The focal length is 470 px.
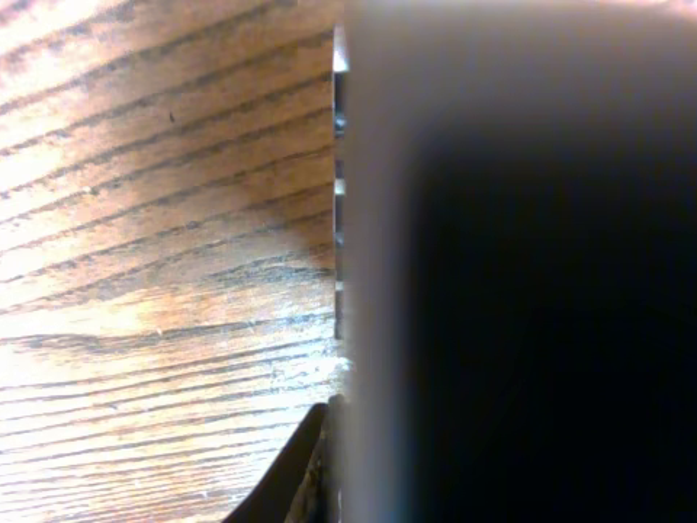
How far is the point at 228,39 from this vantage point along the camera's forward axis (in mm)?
92

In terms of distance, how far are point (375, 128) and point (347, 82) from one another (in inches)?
0.44

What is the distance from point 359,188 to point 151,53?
0.05 meters

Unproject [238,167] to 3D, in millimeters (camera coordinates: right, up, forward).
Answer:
(-24, 20, 103)

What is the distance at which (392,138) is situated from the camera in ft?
0.33

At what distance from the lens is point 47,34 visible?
0.09m

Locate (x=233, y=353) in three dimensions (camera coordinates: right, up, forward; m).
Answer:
(-0.030, -0.024, 0.126)

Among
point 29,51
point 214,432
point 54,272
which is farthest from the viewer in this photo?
point 214,432

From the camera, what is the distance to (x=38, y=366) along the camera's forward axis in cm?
12.7

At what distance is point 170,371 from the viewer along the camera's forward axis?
0.13 metres

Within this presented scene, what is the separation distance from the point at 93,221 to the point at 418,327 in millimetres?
80

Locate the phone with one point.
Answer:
[571,262]

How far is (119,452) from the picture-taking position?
14.1 cm

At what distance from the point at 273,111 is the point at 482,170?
0.155 feet

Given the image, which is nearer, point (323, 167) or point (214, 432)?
point (323, 167)

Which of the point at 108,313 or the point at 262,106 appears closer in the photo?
the point at 262,106

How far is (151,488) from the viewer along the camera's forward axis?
14.8cm

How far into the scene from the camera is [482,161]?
0.10 metres
